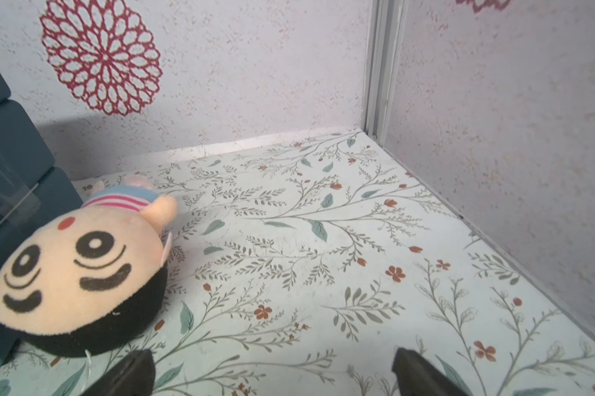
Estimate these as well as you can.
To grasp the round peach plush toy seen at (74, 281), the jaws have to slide left.
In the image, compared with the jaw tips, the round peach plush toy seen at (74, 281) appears higher.
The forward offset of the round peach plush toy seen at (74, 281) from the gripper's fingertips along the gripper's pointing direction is 74 mm.
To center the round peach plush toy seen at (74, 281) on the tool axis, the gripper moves 134 mm to the left and 24 mm down.
